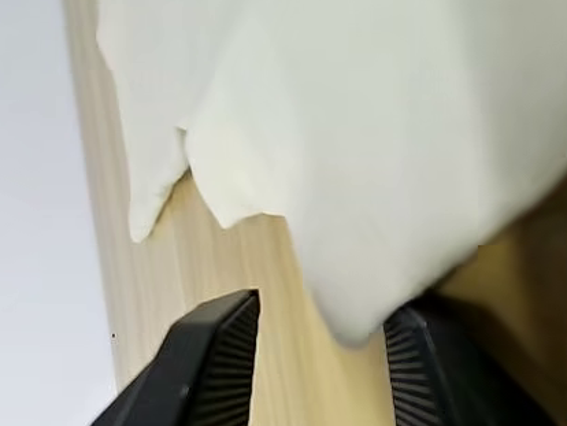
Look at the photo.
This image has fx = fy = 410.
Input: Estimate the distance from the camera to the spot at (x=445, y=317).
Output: 6.7 centimetres
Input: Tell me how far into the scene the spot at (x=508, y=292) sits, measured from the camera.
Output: 7.1 centimetres
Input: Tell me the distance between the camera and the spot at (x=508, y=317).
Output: 7.1 centimetres
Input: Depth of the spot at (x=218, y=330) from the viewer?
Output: 7.1 centimetres
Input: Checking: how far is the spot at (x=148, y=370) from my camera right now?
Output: 6.5 centimetres
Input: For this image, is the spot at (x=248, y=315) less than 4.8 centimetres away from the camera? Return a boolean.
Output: false
